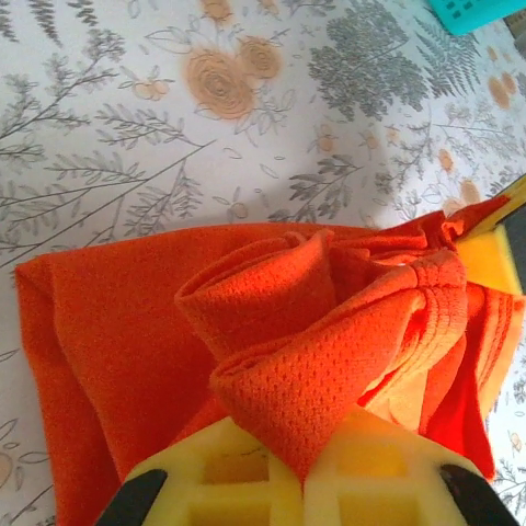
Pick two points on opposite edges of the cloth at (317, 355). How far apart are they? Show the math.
True size ~ 20.8 cm
Opposite edges: (38, 389), (518, 331)
Size in the image = sqrt((518 - 38)**2 + (389 - 331)**2) = 483 px
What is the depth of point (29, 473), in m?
0.149
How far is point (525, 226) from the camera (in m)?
0.179
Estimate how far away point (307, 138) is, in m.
0.276
